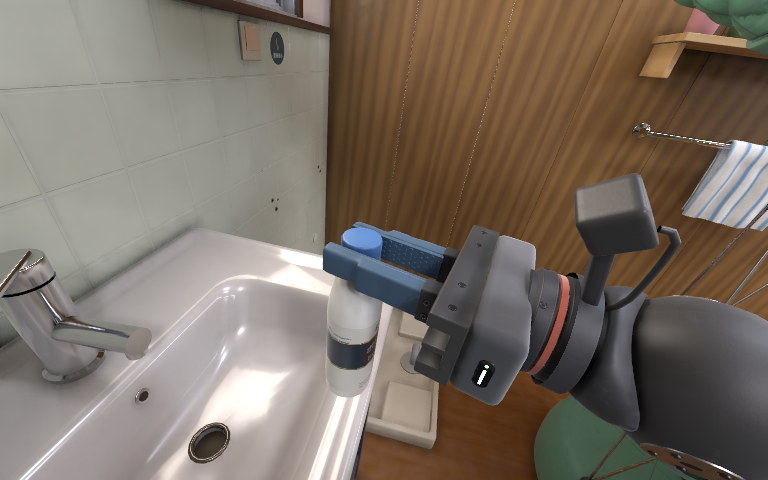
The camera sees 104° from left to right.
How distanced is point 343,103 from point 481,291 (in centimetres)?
112.5

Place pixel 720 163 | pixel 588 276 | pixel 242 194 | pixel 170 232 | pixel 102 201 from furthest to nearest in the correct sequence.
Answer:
pixel 720 163 → pixel 242 194 → pixel 170 232 → pixel 102 201 → pixel 588 276

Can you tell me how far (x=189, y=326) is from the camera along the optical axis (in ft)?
1.379

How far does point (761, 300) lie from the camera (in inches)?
46.71

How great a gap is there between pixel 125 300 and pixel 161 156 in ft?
0.766

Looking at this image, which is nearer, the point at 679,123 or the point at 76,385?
the point at 76,385

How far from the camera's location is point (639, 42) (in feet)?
2.894

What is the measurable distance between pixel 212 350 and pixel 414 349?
3.150 ft

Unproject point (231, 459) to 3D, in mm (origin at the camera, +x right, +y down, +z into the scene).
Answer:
(-187, 269, 370)

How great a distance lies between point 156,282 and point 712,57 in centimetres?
148.0

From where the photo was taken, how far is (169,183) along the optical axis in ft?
1.711

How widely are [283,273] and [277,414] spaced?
0.698 feet

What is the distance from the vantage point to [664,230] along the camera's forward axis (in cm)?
12.1

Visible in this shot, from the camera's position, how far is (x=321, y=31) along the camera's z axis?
36.91 inches

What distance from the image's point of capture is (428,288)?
17.6 cm

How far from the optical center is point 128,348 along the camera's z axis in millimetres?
283

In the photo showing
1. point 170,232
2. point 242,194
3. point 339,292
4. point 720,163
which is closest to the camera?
point 339,292

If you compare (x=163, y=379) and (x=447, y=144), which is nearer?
(x=163, y=379)

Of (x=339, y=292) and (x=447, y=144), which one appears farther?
(x=447, y=144)

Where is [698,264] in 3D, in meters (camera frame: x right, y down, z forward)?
(1.217, 0.095, 1.166)

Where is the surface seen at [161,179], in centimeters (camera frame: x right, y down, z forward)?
(-37.2, -10.1, 50.4)

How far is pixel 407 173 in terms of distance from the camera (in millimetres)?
1217

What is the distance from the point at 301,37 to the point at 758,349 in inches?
40.51
